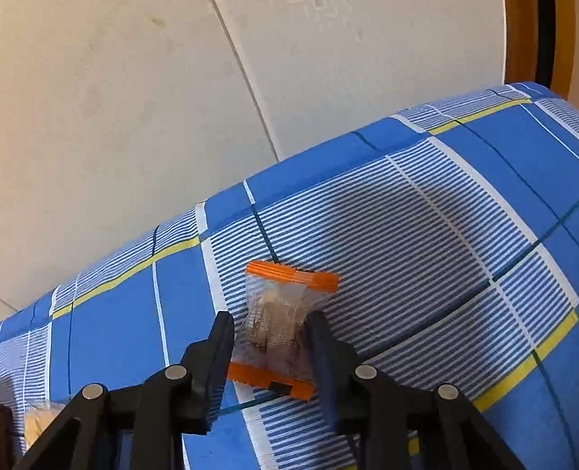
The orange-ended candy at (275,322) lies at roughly 11.7 centimetres from the camera.
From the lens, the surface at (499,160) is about 15.0 centimetres away.
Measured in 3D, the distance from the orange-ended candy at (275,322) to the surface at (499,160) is 18.1 centimetres.
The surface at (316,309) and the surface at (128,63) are 19.6 centimetres apart.
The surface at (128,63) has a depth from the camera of 14.3 centimetres.
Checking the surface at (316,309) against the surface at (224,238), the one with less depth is the surface at (316,309).
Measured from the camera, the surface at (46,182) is 16.5 centimetres away.
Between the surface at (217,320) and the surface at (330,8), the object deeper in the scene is the surface at (330,8).
